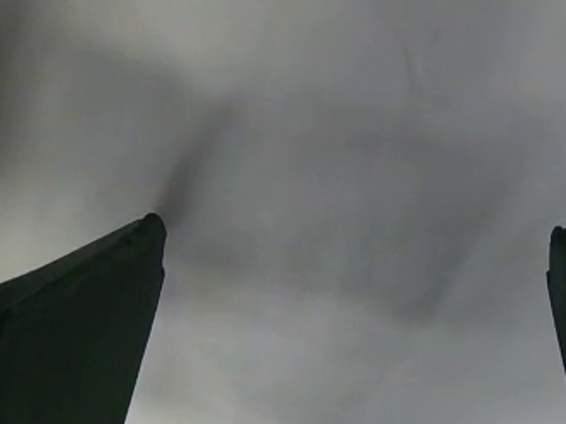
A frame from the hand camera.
3D dist the point at [53, 215] to the point at [278, 19]:
0.069 metres.
depth at the point at [53, 215]:
0.163 metres.
sensor-to-point at [355, 176] distance:
0.156 metres.
measured distance the point at [560, 409] to the point at [319, 159]:
0.101 metres.
